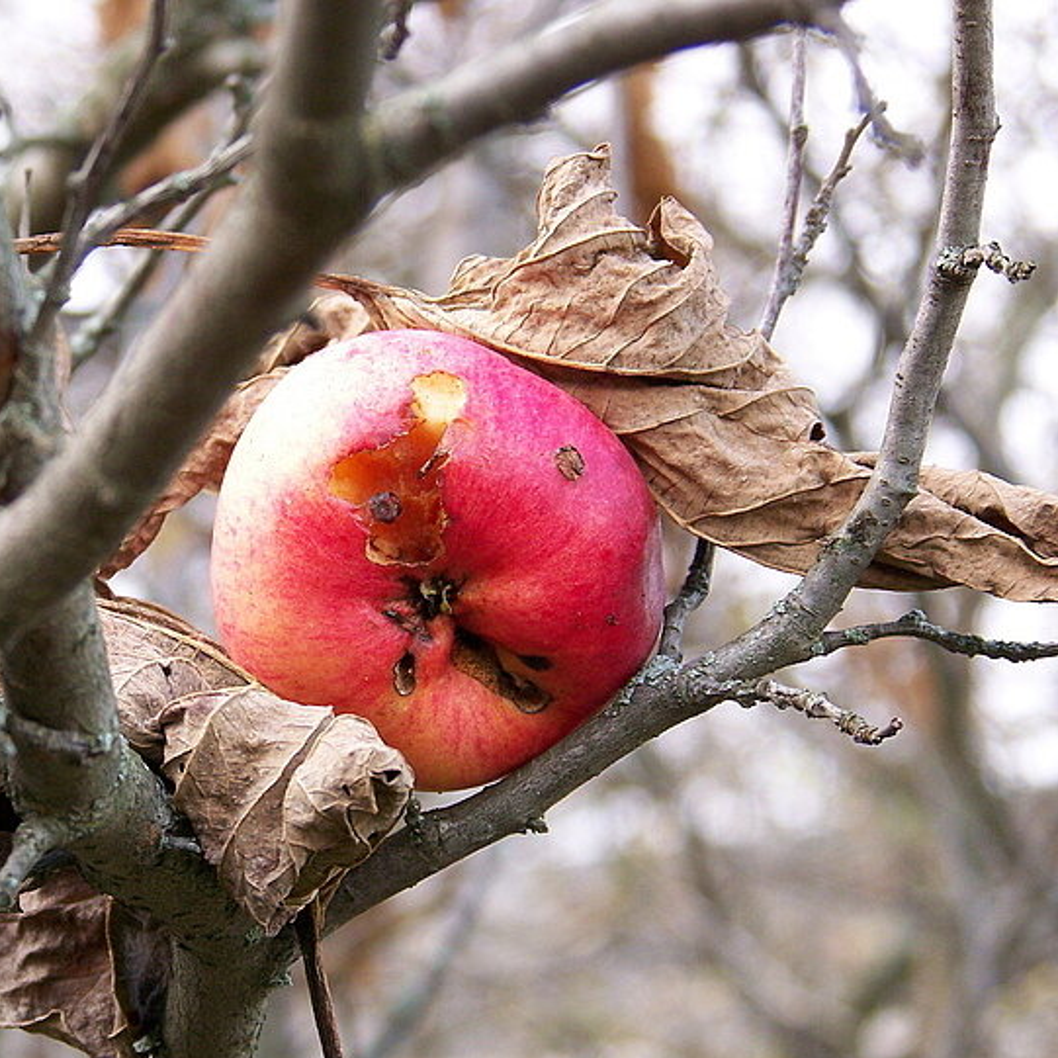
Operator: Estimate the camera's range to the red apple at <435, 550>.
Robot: about 332 millimetres
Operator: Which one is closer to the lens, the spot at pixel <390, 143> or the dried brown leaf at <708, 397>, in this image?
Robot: the spot at pixel <390, 143>
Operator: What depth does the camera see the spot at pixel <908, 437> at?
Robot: about 320 millimetres
